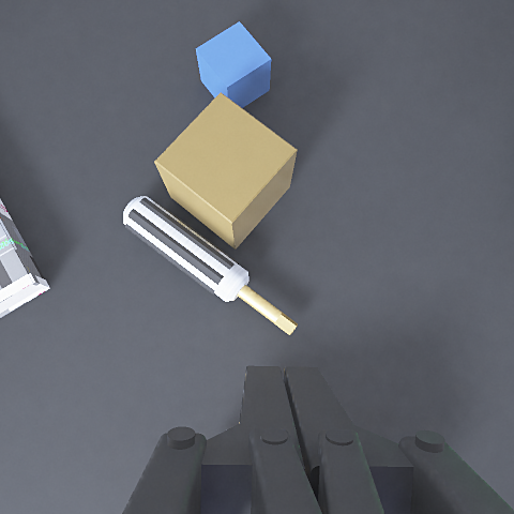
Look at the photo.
1. Which side would I find the block at 227,169 on relative to my fingers, left or right?
Left.
2. Is the block at 235,65 positioned to the left or right of the gripper in this frame?
Left.
3. Which way should the end effector shift to line up with the screwdriver, left or right?
Left.
4. how much to nudge the hand left or right for point 454,165
Measure in centimeters.
11.5 cm to the right.
5. Depth of the screwdriver from the viewer, in centimeters?
24.1 cm.
6. What's the spacing between the jaw tips and point 93,51, in centimeters?
26.0 cm.
7. How far does the hand need to go straight ahead to be even with the block at 227,169, in centimeters?
11.4 cm.
8. Determine, in the wrist camera frame, whether the TCP must shift up or down to point straight at the screwdriver.
Up.
